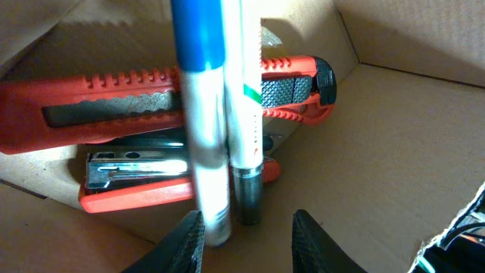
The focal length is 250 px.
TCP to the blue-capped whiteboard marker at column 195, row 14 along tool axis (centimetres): 1
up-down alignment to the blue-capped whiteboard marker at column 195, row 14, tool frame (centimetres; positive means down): -7
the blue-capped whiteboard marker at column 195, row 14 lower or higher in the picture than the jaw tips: higher
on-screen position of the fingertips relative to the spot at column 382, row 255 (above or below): above
